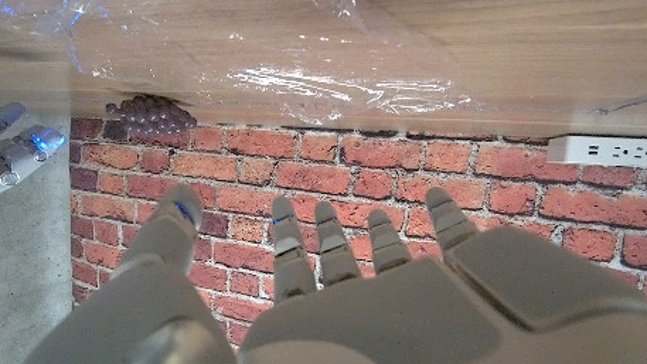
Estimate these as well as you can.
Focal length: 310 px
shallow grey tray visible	no
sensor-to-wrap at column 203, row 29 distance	23.2cm
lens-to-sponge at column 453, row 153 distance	not in frame
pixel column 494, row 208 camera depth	70.0cm
